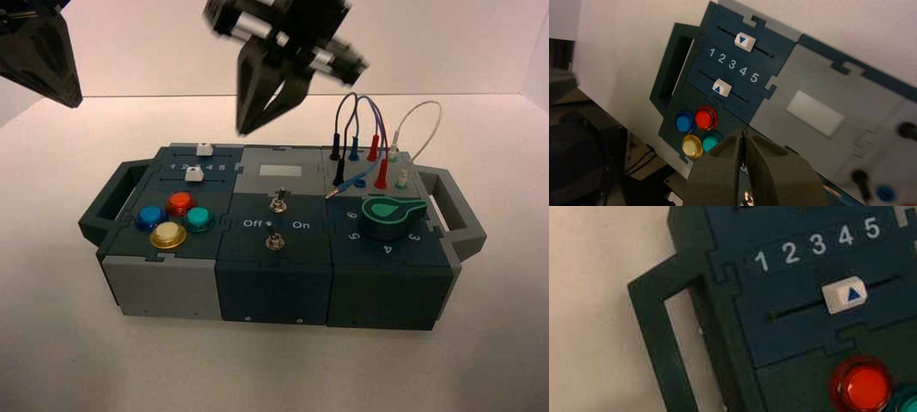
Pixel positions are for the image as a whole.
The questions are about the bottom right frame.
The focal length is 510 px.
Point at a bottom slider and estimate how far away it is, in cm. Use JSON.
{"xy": [846, 295], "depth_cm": 24.1}
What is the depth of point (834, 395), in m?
0.26
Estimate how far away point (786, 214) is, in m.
0.25
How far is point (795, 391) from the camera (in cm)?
25.6
